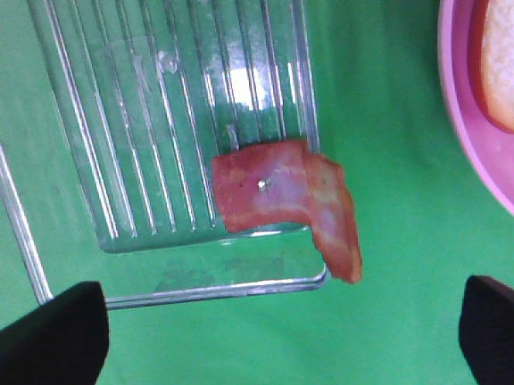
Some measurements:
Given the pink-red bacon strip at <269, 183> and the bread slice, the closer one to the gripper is the pink-red bacon strip.
